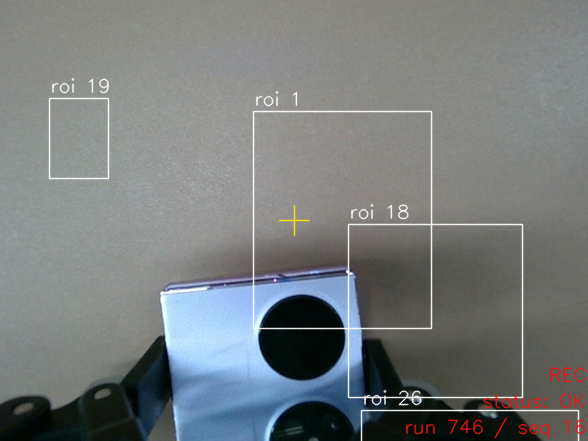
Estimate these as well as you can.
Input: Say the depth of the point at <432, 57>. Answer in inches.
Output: Approx. 5.9 in.
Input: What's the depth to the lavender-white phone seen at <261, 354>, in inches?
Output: Approx. 5.1 in.
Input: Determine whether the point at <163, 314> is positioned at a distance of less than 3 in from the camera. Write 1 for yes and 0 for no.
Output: 0
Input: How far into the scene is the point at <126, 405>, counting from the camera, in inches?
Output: Approx. 4.1 in.
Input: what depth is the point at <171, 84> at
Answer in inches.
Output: Approx. 5.9 in.
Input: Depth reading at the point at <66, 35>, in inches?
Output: Approx. 5.9 in.
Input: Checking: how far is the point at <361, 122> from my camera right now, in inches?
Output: Approx. 5.9 in.
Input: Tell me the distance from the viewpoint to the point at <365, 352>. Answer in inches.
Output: Approx. 5.5 in.
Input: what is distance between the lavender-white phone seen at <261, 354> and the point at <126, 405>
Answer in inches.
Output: Approx. 1.8 in.
